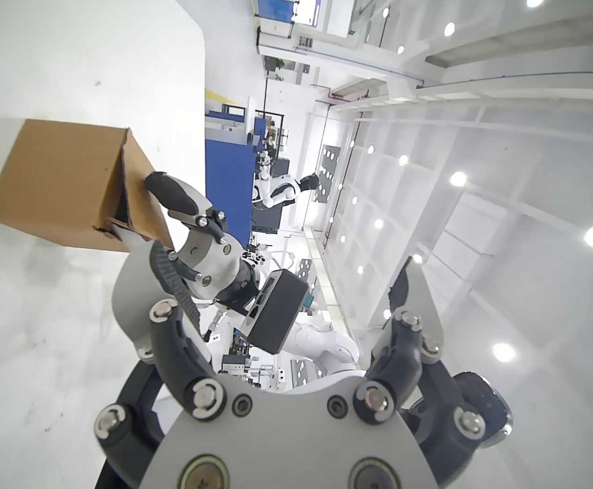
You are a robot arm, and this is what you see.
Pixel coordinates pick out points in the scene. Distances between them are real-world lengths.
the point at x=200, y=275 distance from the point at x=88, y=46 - 0.250m
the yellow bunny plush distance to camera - not in the image
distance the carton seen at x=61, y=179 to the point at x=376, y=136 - 10.585m
